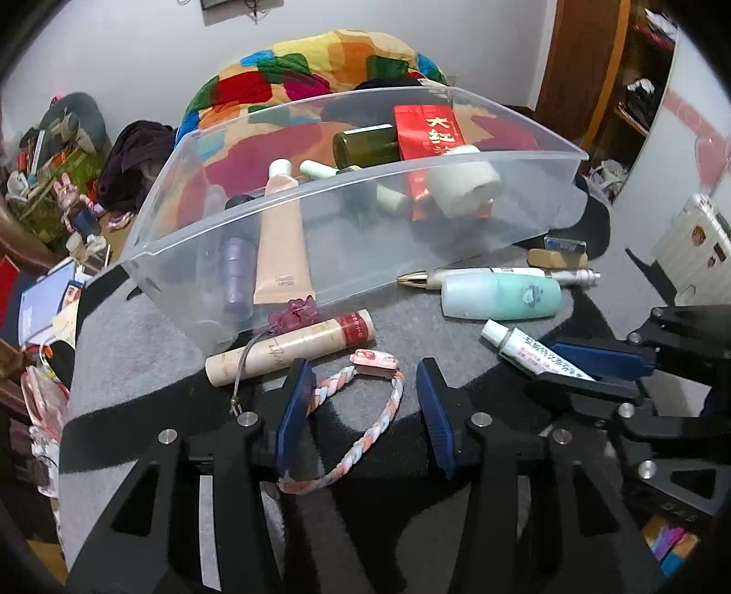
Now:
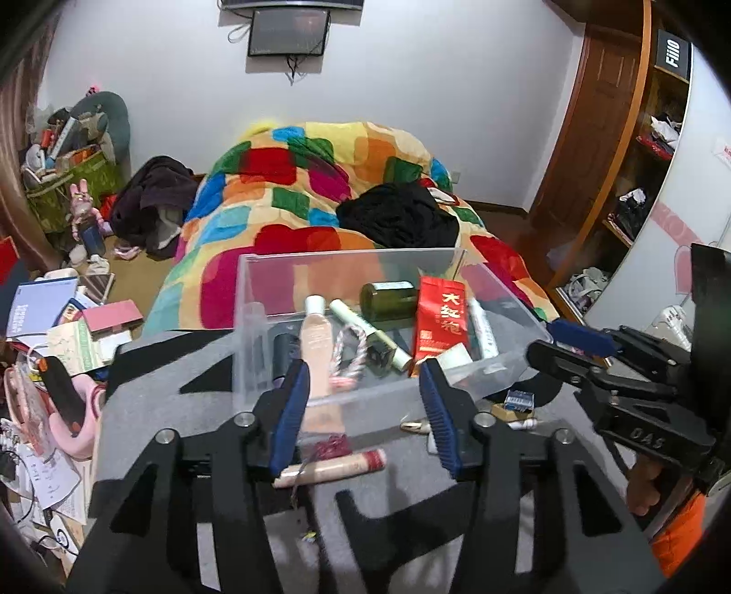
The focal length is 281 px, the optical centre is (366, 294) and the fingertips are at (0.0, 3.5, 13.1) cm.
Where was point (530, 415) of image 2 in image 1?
[583, 260]
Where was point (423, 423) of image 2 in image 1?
[430, 273]
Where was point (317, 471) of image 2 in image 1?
[271, 351]
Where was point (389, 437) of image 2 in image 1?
[387, 298]
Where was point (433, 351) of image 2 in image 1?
[428, 179]
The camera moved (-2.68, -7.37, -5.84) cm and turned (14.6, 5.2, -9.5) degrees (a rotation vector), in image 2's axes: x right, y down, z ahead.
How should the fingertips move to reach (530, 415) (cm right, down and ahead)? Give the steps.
Same point in image 1: (583, 260)
Lens distortion: too large to triangulate
Depth by eye: about 21.4 cm
Right of the camera: about 15.5 cm
Down from the camera: about 11.3 cm
From the fingertips = (right, down, depth) - fingertips = (15.5, 11.3, 21.4) - (0.0, 3.5, 13.1) = (15.5, 7.8, 8.3) cm
Would closing now pinch that exact spot? no
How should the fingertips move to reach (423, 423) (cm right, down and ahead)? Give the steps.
Same point in image 1: (430, 273)
Lens distortion: too large to triangulate
Depth by eye: about 20.9 cm
Right of the camera: about 4.7 cm
Down from the camera: about 10.5 cm
From the fingertips = (right, down, depth) - fingertips = (4.7, 10.5, 20.9) - (0.0, 3.5, 13.1) = (4.7, 7.0, 7.8) cm
Would closing now pinch that exact spot? no
